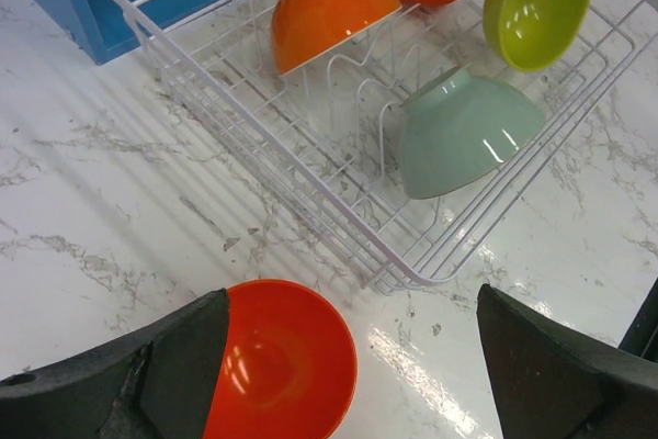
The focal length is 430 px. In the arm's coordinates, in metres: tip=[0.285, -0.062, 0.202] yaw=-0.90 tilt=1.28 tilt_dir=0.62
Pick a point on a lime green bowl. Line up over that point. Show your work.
Lime green bowl: at (532, 18)
Spot straight below the gripper: (312, 361)
Error right in the image ≈ 0.206 m
Error up in the image ≈ 0.337 m
Image right, in the arm's axes = (cos(yaw), sin(yaw)) = (cos(-0.90), sin(-0.90)) = (0.622, -0.783)
Image up, in the arm's axes = (-sin(yaw), cos(yaw)) = (0.783, 0.622)
Move = error right × image right + error up × image up = 0.206 × (0.622, -0.783) + 0.337 × (0.783, 0.622) = (0.392, 0.048) m
New position = tip + move = (0.285, -0.062) + (0.392, 0.048) = (0.677, -0.014) m
Length of the move = √(0.392² + 0.048²) = 0.395 m
Lined up already (within 0.02 m)? 0.395 ≥ 0.02, so no
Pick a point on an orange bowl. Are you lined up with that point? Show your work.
Orange bowl: at (286, 383)
Spot straight below the gripper: (312, 361)
Error right in the image ≈ -0.016 m
Error up in the image ≈ -0.014 m
Image right, in the arm's axes = (cos(yaw), sin(yaw)) = (cos(-0.90), sin(-0.90)) = (0.622, -0.783)
Image up, in the arm's axes = (-sin(yaw), cos(yaw)) = (0.783, 0.622)
Move = error right × image right + error up × image up = -0.016 × (0.622, -0.783) + (-0.014) × (0.783, 0.622) = (-0.021, 0.004) m
New position = tip + move = (0.285, -0.062) + (-0.021, 0.004) = (0.264, -0.058) m
Length of the move = √((-0.021)² + 0.004²) = 0.021 m
Lined up (within 0.02 m)? 0.021 ≥ 0.02, so no
